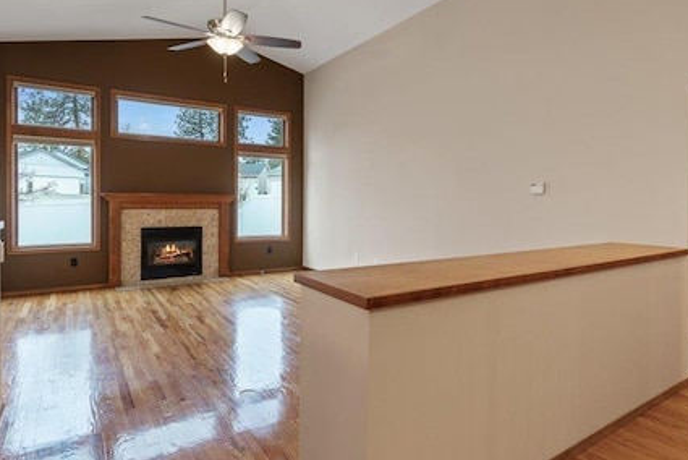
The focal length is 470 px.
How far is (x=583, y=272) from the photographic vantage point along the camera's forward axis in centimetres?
225

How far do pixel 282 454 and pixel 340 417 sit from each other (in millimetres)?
941

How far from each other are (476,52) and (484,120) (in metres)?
0.73

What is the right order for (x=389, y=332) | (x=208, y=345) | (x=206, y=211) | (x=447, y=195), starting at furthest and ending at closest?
1. (x=206, y=211)
2. (x=447, y=195)
3. (x=208, y=345)
4. (x=389, y=332)

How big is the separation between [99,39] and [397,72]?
4.14 meters

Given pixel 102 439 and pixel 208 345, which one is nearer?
pixel 102 439

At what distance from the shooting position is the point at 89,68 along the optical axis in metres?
6.77

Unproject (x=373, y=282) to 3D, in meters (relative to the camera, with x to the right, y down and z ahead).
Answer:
(0.12, 0.19, 1.78)

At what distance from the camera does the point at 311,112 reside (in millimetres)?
8139

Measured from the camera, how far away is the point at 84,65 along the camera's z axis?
6743mm

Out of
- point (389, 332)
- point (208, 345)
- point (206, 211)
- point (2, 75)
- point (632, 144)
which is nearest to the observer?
point (389, 332)

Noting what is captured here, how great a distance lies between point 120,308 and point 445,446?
4985mm

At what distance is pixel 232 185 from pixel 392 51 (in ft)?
11.3

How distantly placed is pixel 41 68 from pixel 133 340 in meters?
4.18

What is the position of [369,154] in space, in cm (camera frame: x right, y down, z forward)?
(39, -106, 652)

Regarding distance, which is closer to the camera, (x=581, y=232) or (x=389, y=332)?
(x=389, y=332)

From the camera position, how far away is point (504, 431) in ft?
6.53

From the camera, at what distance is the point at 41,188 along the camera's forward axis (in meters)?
6.75

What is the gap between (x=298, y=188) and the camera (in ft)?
27.9

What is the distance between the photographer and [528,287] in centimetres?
200

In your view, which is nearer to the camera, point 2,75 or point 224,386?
point 224,386

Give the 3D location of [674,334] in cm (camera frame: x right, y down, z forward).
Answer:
(218, 69, 292)

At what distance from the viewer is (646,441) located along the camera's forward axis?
242 cm
